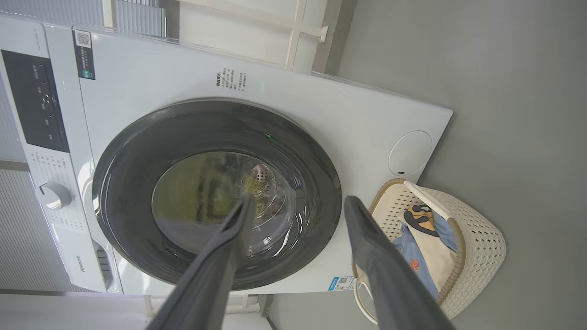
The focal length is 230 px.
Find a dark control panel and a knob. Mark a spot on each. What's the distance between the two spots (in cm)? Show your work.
Dark control panel: at (39, 105), depth ≈ 34.2 cm
Knob: at (54, 195), depth ≈ 40.6 cm
Gap in the image plane ≈ 15.2 cm
Depth gap = 40.6 - 34.2 = 6.4 cm
Straight-line distance = √(gap in the image plane² + depth gap²) = √(15.2² + 6.4²) = 16.5 cm
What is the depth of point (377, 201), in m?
0.52
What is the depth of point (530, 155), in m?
0.35
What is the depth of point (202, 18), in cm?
107.4
